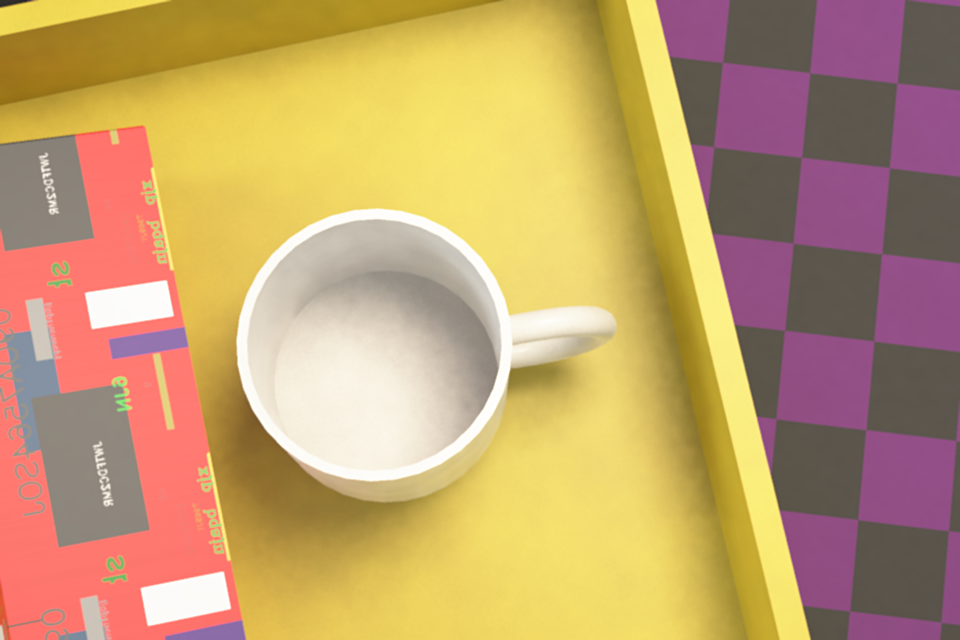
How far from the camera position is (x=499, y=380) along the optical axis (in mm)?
612

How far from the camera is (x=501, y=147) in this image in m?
0.719

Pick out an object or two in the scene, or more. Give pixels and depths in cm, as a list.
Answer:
- mug (390, 352): 70.2 cm

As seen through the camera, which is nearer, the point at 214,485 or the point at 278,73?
the point at 214,485

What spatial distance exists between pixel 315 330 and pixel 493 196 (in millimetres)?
81

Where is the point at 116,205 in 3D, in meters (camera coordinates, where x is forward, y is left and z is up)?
(0.643, 0.119, 0.037)

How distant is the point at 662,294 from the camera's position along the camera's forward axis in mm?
710

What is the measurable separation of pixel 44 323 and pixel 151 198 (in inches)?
2.15

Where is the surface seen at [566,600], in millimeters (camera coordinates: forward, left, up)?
(692, -30, -99)

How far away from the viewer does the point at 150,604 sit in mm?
618

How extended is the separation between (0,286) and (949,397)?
0.334 meters

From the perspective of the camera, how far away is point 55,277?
0.632 m

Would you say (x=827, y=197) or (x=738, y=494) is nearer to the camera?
(x=738, y=494)

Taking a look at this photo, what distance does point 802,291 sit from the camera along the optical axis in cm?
71.3

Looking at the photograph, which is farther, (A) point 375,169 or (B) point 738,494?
(A) point 375,169

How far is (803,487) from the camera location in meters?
0.702

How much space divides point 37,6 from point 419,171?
0.149 m

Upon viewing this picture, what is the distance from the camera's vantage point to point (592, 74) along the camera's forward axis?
72.3 cm
